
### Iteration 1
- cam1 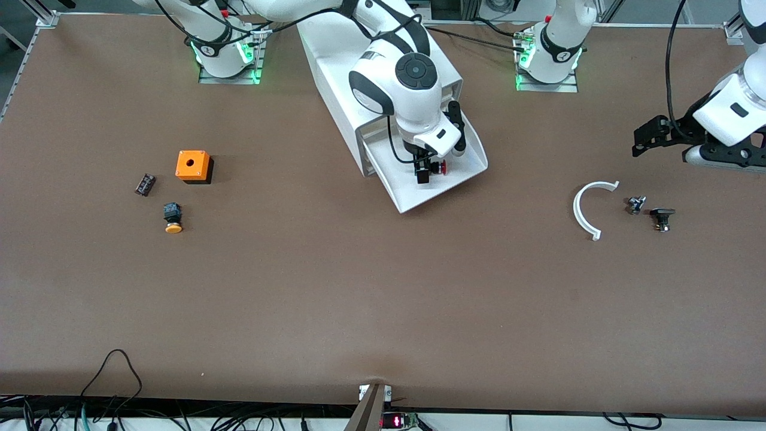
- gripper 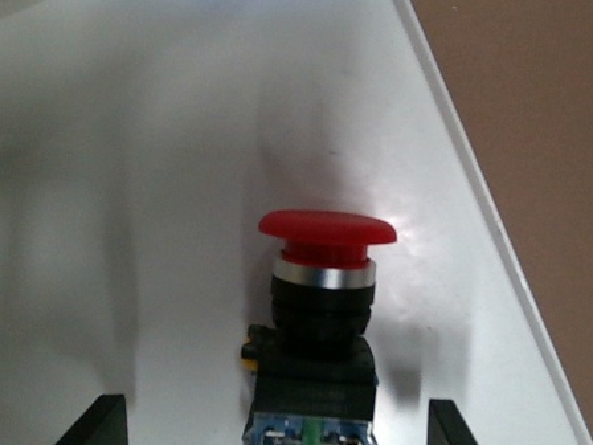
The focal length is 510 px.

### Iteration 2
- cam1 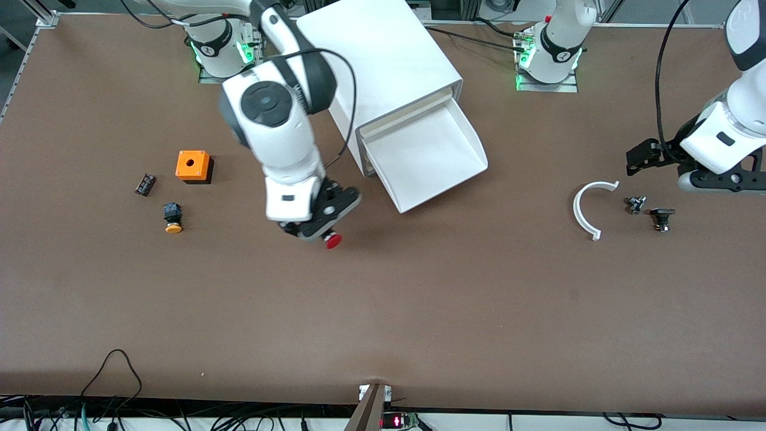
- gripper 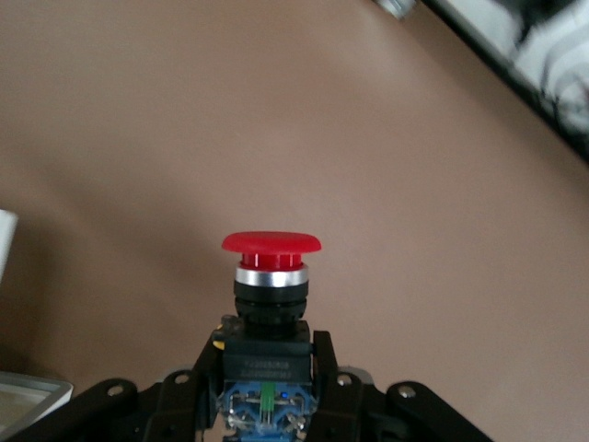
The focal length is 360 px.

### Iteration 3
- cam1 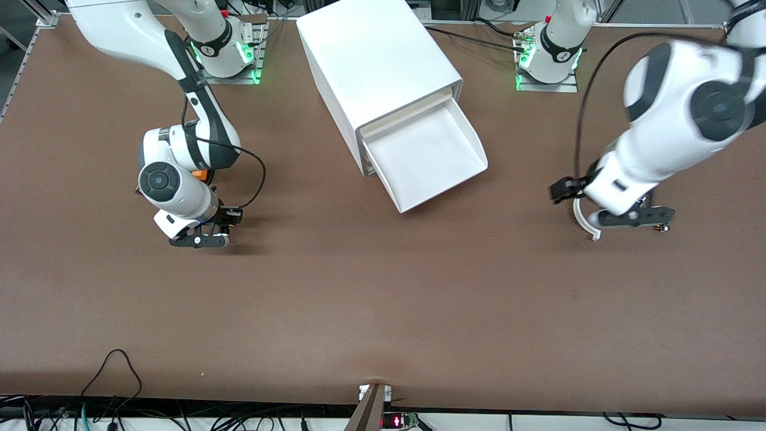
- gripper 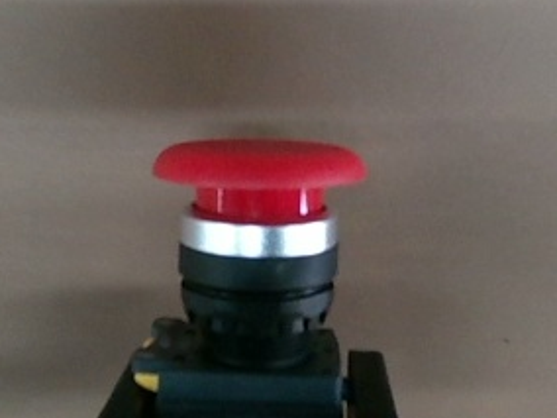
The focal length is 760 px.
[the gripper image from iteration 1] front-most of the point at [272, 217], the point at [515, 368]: point at [272, 217]
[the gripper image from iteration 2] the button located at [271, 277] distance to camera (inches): 5.3
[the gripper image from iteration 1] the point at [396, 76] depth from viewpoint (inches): 6.7
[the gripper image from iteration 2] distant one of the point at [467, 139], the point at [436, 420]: point at [467, 139]
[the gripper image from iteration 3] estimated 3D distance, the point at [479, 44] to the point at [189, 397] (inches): 4.4
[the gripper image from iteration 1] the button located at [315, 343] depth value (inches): 5.7
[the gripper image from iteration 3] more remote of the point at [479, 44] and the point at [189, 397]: point at [479, 44]
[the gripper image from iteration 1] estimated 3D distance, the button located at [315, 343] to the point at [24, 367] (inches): 4.1
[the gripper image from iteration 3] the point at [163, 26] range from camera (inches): 7.3
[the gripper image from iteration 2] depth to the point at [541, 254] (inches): 17.4
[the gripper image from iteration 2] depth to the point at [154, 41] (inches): 15.9
